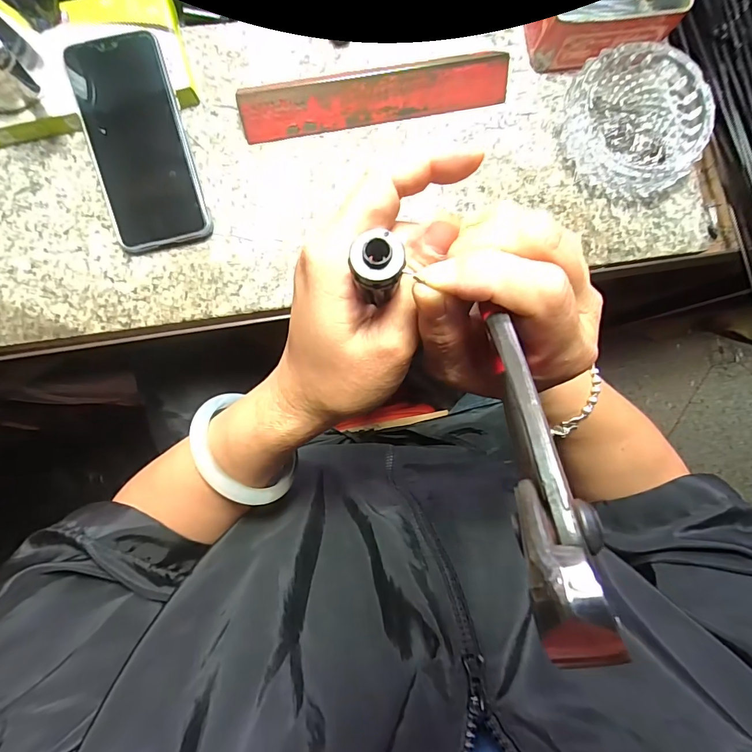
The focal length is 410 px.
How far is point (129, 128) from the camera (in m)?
0.320
